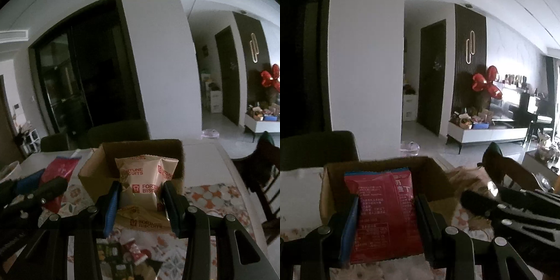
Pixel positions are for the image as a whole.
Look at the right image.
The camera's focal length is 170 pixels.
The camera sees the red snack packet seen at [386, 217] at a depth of 0.096 metres.
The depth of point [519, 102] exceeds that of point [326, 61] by 2.178 metres.
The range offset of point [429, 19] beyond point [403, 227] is 2.562 metres.
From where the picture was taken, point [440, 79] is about 2.768 metres away.
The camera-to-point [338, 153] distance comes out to 0.593 metres.
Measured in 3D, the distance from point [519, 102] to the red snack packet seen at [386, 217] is 3.896 metres.
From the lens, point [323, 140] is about 0.571 metres away.
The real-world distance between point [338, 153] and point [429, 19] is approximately 3.189 metres.
